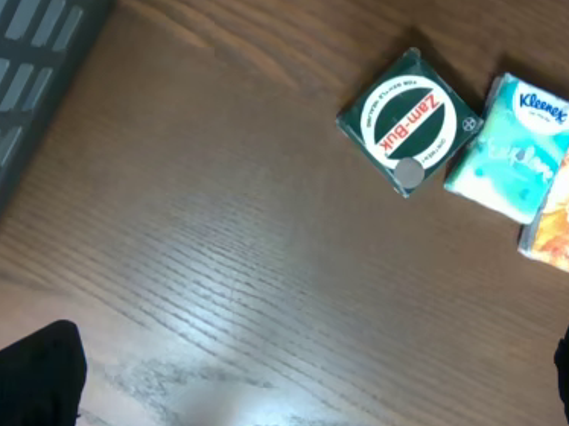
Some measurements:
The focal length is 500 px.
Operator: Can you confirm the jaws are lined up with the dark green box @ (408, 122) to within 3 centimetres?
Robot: No
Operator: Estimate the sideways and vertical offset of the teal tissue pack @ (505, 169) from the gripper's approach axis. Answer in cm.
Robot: The gripper should go 10.9 centimetres to the right and 4.8 centimetres down.
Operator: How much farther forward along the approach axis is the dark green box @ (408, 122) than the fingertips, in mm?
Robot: 198 millimetres or so.
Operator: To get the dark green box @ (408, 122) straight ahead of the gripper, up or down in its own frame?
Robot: In the gripper's frame, the vertical direction toward the dark green box @ (408, 122) is down.
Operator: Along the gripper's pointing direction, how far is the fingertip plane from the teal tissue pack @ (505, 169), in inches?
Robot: Approximately 7.2 inches.
